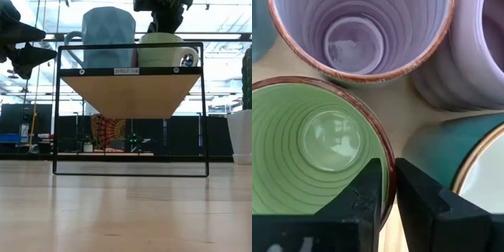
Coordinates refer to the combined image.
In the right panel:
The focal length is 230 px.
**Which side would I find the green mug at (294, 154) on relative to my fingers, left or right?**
left

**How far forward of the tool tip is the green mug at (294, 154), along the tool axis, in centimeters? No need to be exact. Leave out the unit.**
4

